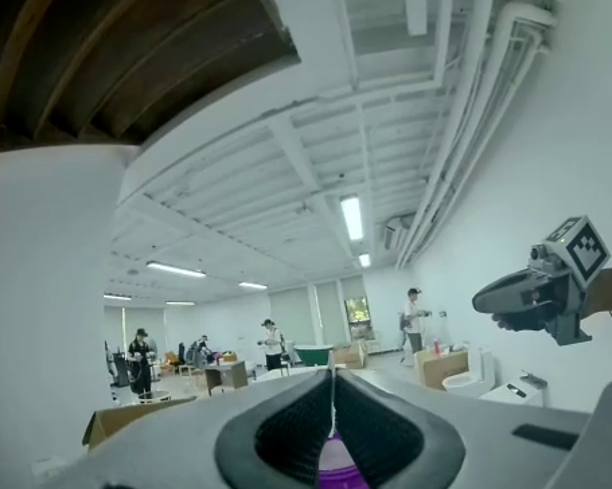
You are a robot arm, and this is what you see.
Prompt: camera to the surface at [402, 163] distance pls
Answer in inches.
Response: About 78.9 inches from the camera.

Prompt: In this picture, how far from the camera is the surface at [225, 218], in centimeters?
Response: 267.9 centimeters.

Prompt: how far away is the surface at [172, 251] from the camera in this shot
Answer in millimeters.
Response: Approximately 3253 millimeters.

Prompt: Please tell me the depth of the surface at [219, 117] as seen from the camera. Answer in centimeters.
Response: Depth: 111.8 centimeters.

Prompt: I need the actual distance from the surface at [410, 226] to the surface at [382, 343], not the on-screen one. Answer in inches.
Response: My estimate is 118.4 inches.

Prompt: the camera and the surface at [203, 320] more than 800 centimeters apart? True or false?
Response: false

